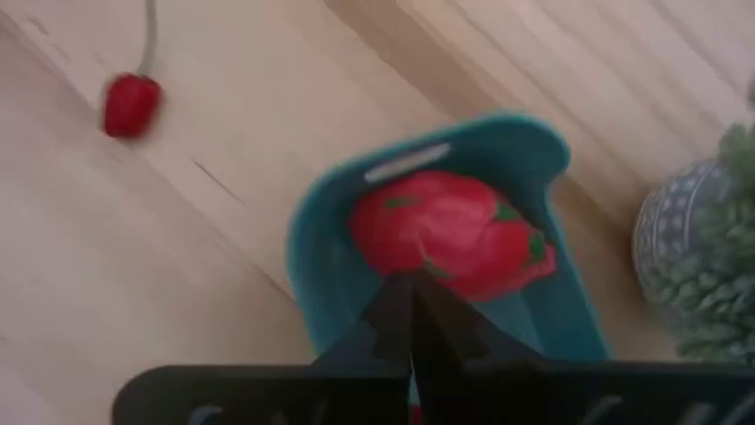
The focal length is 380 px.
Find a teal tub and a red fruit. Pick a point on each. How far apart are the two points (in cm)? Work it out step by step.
Teal tub: at (504, 149), depth: about 14.1 cm
Red fruit: at (135, 92), depth: about 15.6 cm
Difference in the image plane: about 14.9 cm
Depth difference = 15.6 - 14.1 = 1.5 cm
Straight-line distance = sqrt(difference in the image plane^2 + depth difference^2) = sqrt(14.9^2 + 1.5^2) = 15.0 cm
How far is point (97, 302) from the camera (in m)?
0.153
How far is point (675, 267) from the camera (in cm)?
13.0
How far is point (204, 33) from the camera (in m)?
0.173
